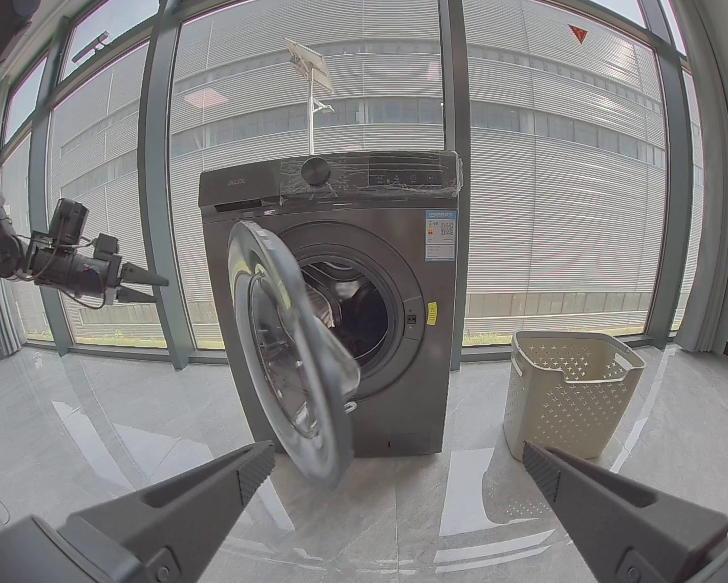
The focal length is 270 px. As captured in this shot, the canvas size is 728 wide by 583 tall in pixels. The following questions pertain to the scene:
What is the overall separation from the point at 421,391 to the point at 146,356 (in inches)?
67.62

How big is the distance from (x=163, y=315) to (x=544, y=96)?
7.083ft

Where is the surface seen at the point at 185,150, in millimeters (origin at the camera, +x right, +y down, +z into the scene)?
(-929, -733, 1167)

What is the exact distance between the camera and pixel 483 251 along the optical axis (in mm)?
1139

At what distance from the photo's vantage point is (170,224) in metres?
1.258

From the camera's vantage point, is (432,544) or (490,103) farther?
(490,103)

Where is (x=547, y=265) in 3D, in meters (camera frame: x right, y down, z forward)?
(0.899, -0.144, 1.134)

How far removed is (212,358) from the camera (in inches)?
53.71

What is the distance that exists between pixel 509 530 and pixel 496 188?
1.231 m

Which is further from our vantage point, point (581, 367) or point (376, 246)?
point (581, 367)

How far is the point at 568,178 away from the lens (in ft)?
3.302

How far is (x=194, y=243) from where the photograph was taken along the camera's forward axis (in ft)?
4.228

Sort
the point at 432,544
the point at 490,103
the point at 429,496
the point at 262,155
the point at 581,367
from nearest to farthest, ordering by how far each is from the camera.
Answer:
the point at 432,544, the point at 429,496, the point at 581,367, the point at 490,103, the point at 262,155

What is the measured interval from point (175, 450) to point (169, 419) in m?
0.212

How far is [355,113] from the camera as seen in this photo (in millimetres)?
1079

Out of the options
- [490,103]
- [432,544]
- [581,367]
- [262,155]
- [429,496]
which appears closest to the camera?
[432,544]

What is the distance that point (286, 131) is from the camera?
111.9 centimetres

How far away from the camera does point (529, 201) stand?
1056 mm

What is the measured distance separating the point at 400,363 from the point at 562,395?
43.5cm

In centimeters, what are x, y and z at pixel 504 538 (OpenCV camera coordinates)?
(31.8, 58.1, 41.6)

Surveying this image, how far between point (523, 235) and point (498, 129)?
0.493 metres

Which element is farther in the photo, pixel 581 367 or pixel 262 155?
pixel 262 155

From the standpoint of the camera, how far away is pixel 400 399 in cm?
65.9
